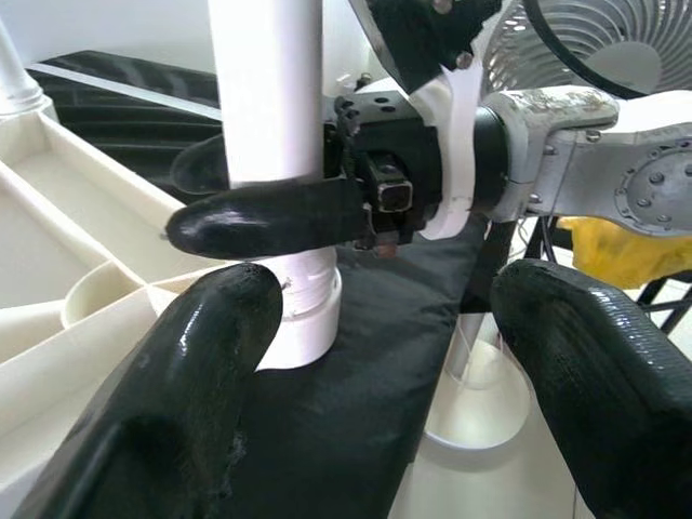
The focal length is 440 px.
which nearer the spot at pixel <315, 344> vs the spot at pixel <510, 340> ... the spot at pixel <510, 340>
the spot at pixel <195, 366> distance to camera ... 6 cm
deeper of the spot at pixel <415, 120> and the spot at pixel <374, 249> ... the spot at pixel <374, 249>
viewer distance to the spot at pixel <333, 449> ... 21 cm
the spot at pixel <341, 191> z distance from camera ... 15 cm
